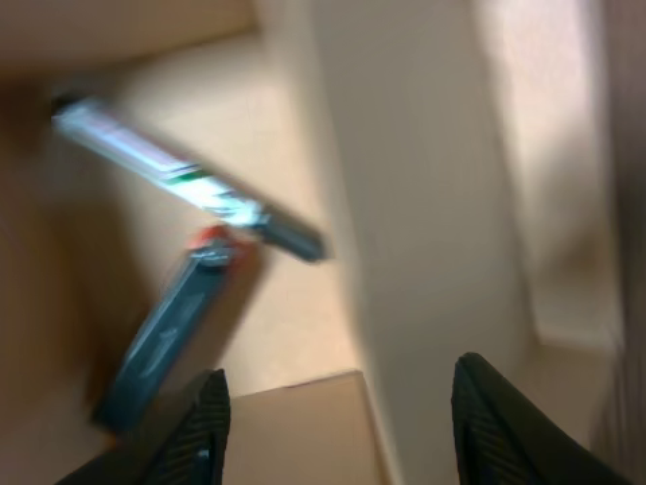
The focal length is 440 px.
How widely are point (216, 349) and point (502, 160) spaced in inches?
6.97

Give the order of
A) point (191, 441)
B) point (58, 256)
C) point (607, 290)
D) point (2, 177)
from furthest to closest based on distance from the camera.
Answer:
1. point (607, 290)
2. point (58, 256)
3. point (2, 177)
4. point (191, 441)

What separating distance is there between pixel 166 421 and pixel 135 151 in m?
0.17

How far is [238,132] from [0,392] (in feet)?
0.48

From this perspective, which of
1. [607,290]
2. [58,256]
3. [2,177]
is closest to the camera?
[2,177]

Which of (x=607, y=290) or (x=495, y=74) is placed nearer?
(x=495, y=74)

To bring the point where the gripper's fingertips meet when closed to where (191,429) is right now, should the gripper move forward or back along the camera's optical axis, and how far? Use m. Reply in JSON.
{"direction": "back", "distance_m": 0.024}

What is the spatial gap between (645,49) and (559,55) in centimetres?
4.3

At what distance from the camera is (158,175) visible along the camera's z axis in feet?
0.71

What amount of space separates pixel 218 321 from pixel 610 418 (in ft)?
0.78

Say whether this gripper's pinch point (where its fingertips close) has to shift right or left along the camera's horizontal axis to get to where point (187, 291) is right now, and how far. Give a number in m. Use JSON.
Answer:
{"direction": "left", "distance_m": 0.063}

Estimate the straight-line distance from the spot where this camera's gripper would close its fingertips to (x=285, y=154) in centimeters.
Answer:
14.5

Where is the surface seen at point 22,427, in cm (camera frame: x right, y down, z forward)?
(-12.0, 7.4, 17.5)

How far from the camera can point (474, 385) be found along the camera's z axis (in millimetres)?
83

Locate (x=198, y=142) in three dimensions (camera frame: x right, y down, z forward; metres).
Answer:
(-0.060, -0.049, 0.213)

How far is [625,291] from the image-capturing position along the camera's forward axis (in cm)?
24.0

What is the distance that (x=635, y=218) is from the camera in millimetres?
230

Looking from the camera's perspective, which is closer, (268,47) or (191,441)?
(191,441)

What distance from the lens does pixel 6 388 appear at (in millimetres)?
172

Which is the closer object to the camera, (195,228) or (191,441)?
(191,441)

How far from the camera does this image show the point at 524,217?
0.22m

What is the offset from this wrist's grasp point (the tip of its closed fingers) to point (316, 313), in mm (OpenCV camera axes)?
(-4, 4, 141)

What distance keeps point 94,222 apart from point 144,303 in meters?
0.05

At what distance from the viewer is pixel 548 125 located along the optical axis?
8.53 inches

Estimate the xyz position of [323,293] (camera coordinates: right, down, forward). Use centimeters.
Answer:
(0.1, 2.7, 23.4)

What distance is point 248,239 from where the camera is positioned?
0.739 ft

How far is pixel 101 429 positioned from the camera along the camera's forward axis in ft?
0.70
